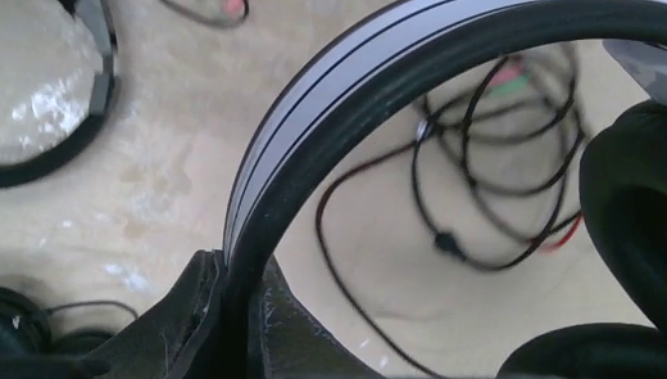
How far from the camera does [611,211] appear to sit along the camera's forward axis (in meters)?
0.181

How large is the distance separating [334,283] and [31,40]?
26.7 centimetres

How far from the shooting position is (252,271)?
0.105m

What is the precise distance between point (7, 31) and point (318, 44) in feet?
0.686

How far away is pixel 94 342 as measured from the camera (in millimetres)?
338

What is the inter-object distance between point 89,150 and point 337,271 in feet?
0.642

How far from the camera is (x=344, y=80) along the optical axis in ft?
0.373

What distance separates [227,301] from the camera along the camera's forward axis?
0.340 feet

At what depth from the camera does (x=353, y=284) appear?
0.416m

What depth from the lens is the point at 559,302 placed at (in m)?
0.472

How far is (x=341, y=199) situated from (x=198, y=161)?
10.8cm

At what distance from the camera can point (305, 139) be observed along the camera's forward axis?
0.104m

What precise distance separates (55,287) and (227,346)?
11.99 inches

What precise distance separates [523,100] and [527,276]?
0.140 meters

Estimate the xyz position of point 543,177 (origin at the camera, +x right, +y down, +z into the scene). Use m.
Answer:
(0.165, -0.010, 0.458)

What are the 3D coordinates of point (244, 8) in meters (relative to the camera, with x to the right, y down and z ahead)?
(-0.061, -0.124, 0.368)

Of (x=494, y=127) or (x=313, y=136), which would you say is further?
(x=494, y=127)

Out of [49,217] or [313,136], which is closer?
[313,136]

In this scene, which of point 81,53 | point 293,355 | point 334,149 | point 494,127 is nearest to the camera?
point 293,355

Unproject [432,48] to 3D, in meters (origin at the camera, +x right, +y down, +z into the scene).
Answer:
(0.017, -0.025, 0.100)

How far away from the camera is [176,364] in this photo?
0.072m

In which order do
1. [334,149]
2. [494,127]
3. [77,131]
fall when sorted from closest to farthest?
[334,149], [77,131], [494,127]
